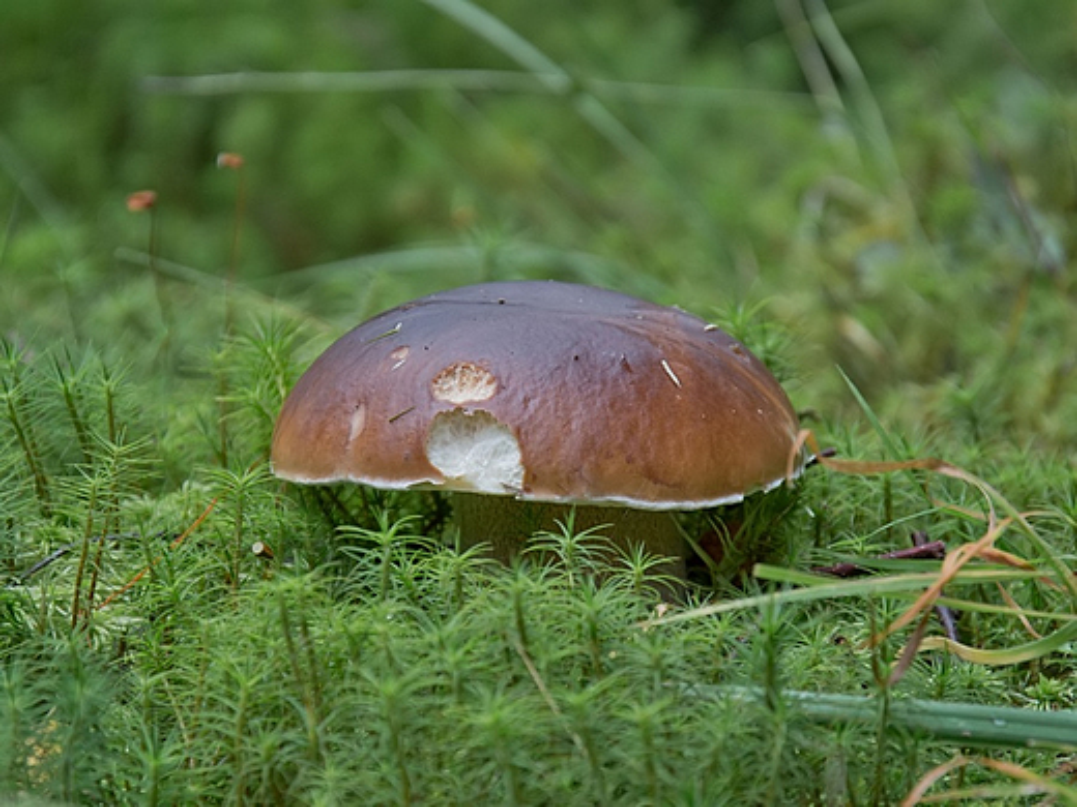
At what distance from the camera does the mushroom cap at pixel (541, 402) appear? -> 36.5 cm
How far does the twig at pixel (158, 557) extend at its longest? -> 3.8 cm
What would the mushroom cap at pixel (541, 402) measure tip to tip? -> 11.4 cm
